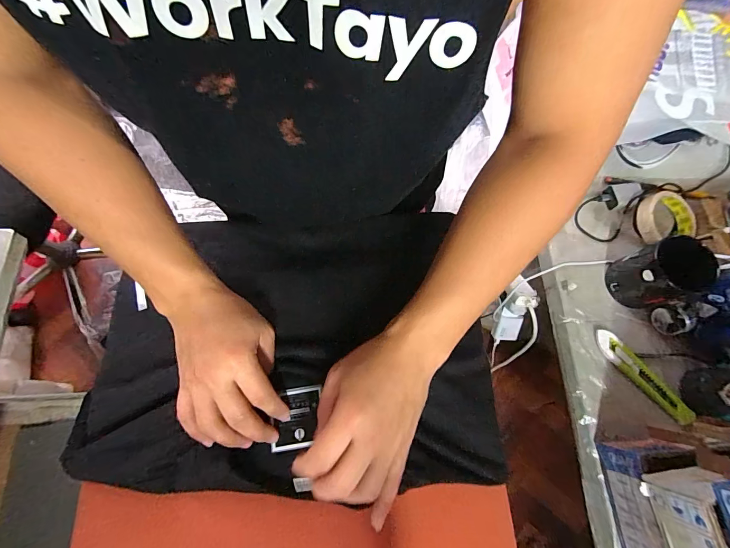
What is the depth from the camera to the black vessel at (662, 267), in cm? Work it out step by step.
Edge pixels: (607, 289), (715, 255)
Real span across the view ≈ 15.9 cm
Span in the image = √((715 − 607)² + (289 − 255)²) = 113 px
Focal length ≈ 340 px
Distance = focal length × real span ÷ span in the image = 340 × 15.9 ÷ 113 = 47.8 cm
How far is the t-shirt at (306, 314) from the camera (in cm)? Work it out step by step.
Edge pixels: (60, 455), (500, 435)
Real span across the view ≈ 46.9 cm
Span in the image = √((500 − 60)² + (455 − 435)²) = 440 px
Distance = focal length × real span ÷ span in the image = 340 × 46.9 ÷ 440 = 36.2 cm
